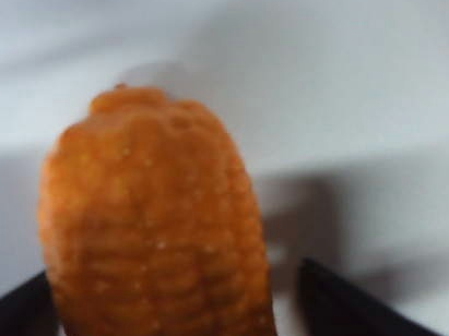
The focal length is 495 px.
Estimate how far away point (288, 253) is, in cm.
14.7
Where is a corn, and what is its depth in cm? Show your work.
Pixel: (154, 264)
Edge pixels: (53, 289), (266, 251)
Size in the image = √((266 − 53)² + (289 − 251)²) = 216 px
Real size ≈ 4.6 cm
Distance = focal length × real size / size in the image = 495 × 4.6 / 216 = 10.5 cm
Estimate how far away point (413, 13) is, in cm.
14.8
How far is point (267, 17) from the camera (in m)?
0.148
